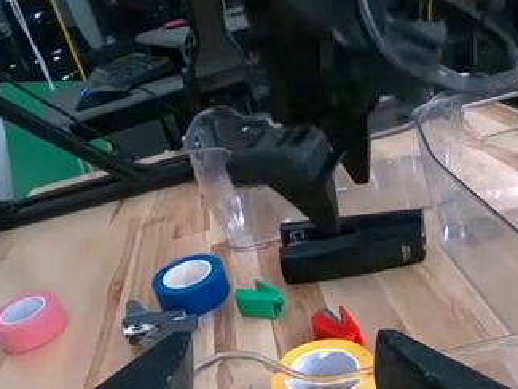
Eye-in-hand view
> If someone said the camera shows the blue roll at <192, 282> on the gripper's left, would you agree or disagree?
agree
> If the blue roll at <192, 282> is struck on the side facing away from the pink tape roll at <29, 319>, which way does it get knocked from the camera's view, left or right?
left
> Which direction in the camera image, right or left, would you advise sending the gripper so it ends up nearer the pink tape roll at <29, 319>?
left
